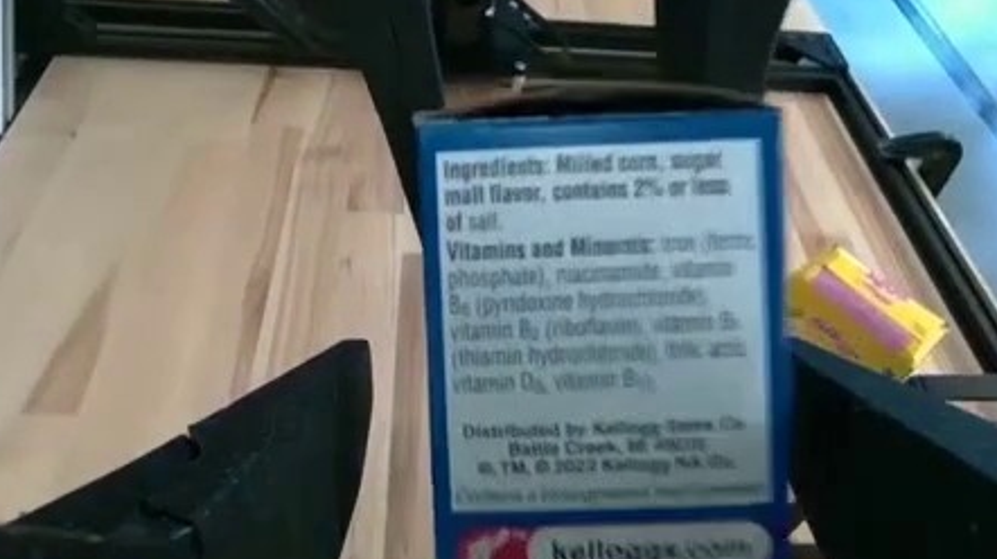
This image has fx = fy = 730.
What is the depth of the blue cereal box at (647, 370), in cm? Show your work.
Actual span ≈ 4.1 cm
Edge pixels: (432, 380), (788, 365)
Span in the image = √((788 - 432)² + (380 - 365)²) = 356 px
Distance = focal length · actual span / span in the image = 730 · 4.1 / 356 = 8.4 cm
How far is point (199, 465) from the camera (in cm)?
6.8
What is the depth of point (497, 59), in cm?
67.9
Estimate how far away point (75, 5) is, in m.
0.650
